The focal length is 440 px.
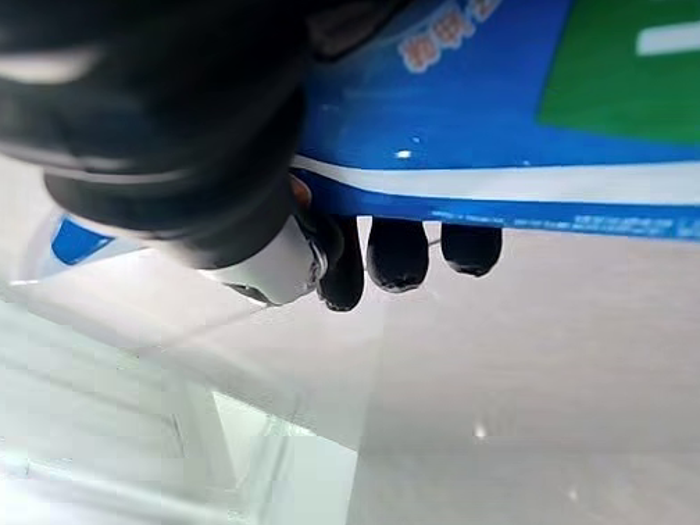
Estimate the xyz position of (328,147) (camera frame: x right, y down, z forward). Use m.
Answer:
(-0.005, -0.027, 0.104)

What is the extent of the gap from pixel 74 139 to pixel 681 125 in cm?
9.0

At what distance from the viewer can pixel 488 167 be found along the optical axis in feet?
0.274

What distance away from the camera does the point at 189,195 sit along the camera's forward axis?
77mm

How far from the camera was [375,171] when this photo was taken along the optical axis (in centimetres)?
10.0

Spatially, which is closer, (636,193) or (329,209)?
(636,193)

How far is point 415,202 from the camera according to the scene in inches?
3.80

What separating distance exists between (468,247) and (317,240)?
0.150 feet

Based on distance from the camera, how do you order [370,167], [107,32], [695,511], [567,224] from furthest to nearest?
[695,511] → [370,167] → [567,224] → [107,32]

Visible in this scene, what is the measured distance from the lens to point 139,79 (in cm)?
6.1

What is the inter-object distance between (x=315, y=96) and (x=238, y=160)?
0.097ft

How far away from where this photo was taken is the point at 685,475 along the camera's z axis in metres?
1.044

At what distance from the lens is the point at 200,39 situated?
6.2 centimetres

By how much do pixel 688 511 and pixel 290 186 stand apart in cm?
134.3

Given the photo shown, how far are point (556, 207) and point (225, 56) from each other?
60 mm

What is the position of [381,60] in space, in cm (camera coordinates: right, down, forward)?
(0.6, -4.0, 8.7)

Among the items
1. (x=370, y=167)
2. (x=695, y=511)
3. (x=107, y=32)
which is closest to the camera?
(x=107, y=32)

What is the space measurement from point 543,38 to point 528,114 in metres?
0.012

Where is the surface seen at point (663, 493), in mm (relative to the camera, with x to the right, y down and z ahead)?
(754, 557, 1050)

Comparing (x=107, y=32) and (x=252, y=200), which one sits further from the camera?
(x=252, y=200)

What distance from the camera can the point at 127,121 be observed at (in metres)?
0.064

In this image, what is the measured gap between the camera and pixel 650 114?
0.067m

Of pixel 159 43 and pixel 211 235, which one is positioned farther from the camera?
pixel 211 235
